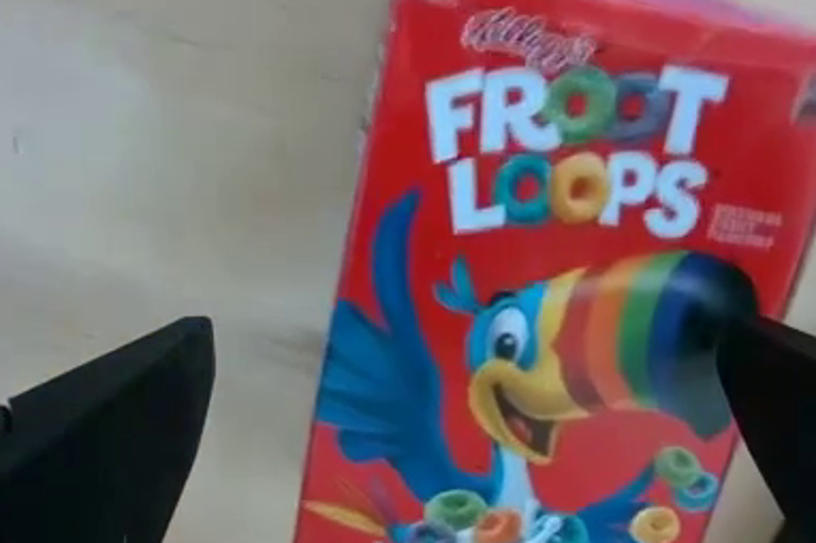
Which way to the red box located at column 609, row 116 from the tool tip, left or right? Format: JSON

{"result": "right"}

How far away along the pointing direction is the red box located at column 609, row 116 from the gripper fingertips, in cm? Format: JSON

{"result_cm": 1.0}

